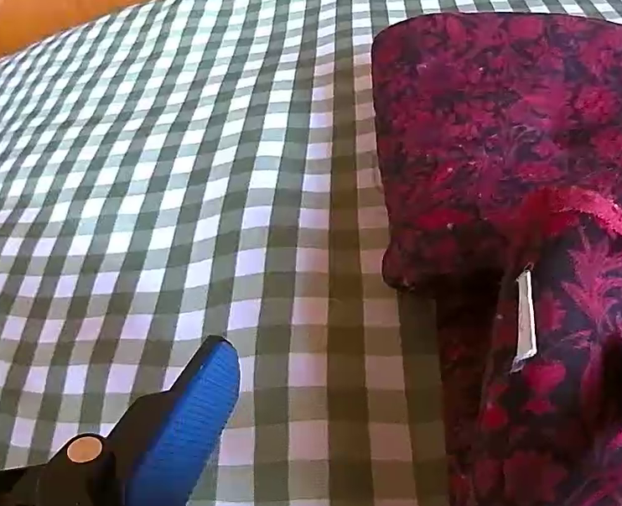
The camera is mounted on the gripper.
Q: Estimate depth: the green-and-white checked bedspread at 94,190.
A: 30.3 cm.
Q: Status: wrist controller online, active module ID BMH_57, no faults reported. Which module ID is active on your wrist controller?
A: The active module ID is BMH_57.
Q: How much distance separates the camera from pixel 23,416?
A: 20.8 cm.
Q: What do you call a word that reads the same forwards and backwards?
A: A palindrome
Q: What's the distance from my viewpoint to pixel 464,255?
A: 16.6 cm.
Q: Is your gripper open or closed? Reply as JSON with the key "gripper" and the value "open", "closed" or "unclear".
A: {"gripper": "unclear"}
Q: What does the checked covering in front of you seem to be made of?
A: Woven cloth, possibly cotton
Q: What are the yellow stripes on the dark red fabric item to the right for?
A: It has a floral pattern, not yellow stripes.
